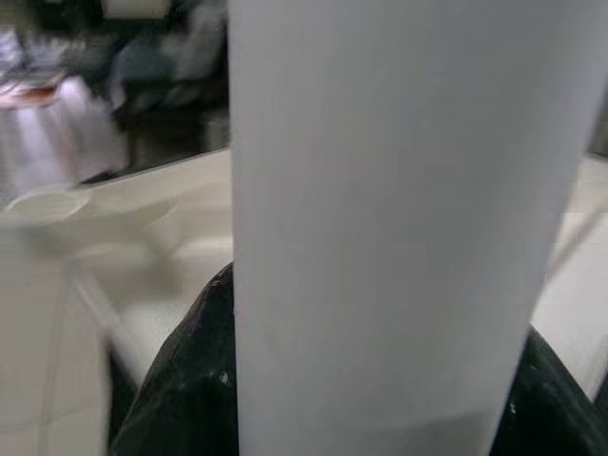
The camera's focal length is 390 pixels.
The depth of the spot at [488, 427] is 0.061 meters.
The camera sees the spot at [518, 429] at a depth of 0.060 meters.
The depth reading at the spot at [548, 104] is 0.048 meters.
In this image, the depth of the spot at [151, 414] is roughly 0.056 meters.
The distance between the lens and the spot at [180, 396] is 0.056 meters.
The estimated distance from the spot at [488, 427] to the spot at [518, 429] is 0.004 meters.
